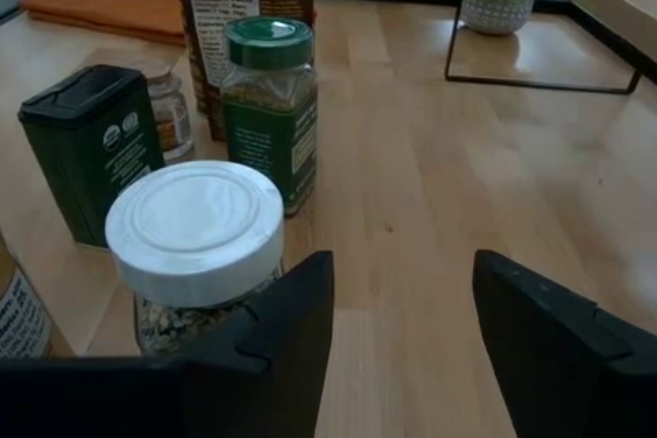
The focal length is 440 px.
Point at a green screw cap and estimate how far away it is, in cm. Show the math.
Location: (269, 40)
Edge pixels: (228, 43), (312, 43)
Span in the image = 312 - 228 = 84 px
Physical span ≈ 4.2 cm
Depth = focal length · physical span / span in the image = 440 · 4.2 / 84 = 22.0 cm
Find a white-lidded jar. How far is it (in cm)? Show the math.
Location: (192, 231)
Edge pixels: (121, 274), (282, 226)
Span in the image = √((282 - 121)² + (274 - 226)²) = 168 px
Physical span ≈ 4.0 cm
Depth = focal length · physical span / span in the image = 440 · 4.0 / 168 = 10.5 cm
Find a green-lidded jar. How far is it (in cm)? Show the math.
Location: (269, 82)
Edge pixels: (224, 115), (316, 115)
Span in the image = 316 - 224 = 92 px
Physical span ≈ 5.2 cm
Depth = focal length · physical span / span in the image = 440 · 5.2 / 92 = 24.9 cm
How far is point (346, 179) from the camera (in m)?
0.310
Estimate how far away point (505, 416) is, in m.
0.189
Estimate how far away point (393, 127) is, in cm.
37.2
